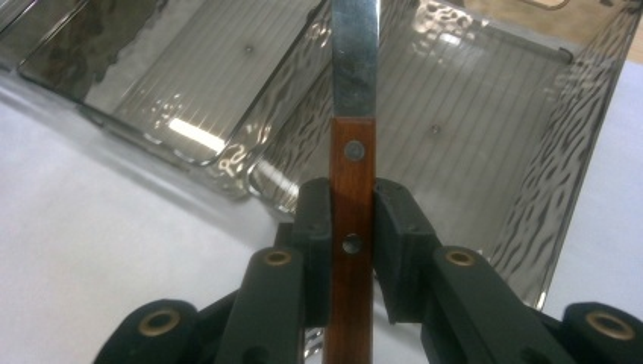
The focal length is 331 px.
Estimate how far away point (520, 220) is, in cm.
21.3
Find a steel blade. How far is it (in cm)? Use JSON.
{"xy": [353, 52], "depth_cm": 8.8}
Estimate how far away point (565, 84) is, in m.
0.266
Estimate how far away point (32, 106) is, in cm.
29.2
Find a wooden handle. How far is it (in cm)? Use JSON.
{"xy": [352, 228], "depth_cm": 8.7}
